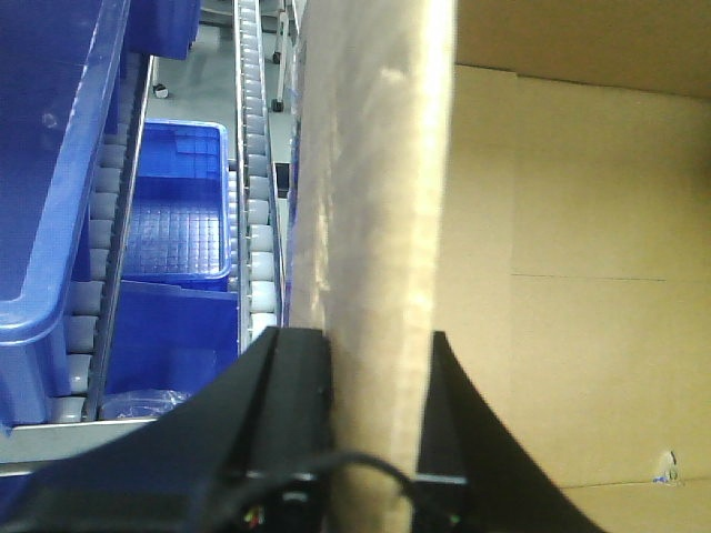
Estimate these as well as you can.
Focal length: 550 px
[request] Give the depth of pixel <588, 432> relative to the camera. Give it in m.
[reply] Approximately 0.342 m
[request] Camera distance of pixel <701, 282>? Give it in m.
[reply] Approximately 0.371 m
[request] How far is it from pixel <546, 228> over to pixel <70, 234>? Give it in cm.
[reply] Approximately 29.1 cm
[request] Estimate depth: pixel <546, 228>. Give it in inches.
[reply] Approximately 13.9 in
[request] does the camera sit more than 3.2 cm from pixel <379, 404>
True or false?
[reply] True
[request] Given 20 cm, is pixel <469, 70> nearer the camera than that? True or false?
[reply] False
